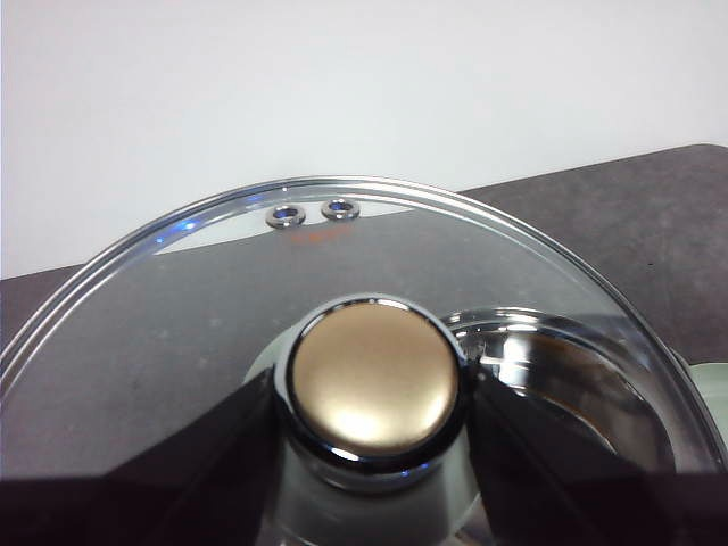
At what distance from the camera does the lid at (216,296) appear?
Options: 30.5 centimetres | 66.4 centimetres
66.4 centimetres
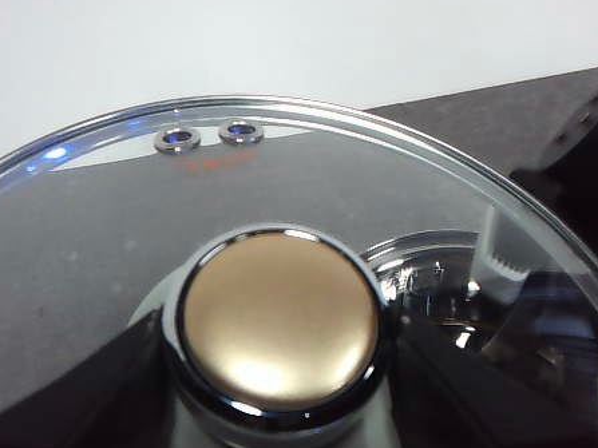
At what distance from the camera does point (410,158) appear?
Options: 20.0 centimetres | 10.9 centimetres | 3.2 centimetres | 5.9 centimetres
20.0 centimetres
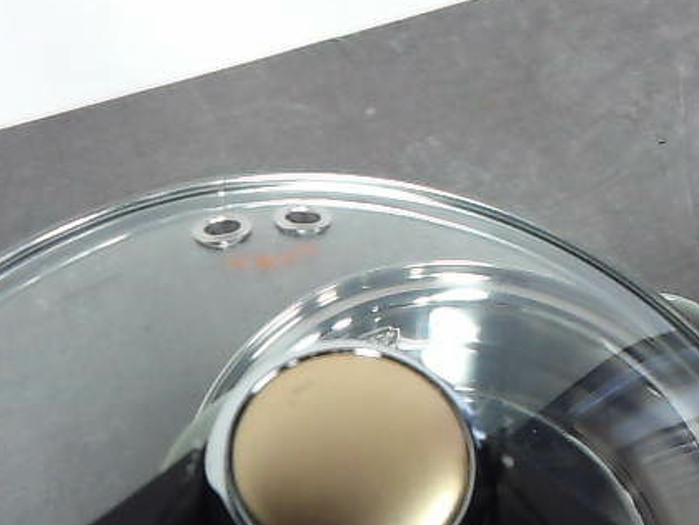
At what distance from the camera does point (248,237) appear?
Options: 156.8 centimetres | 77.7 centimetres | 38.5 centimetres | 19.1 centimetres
19.1 centimetres
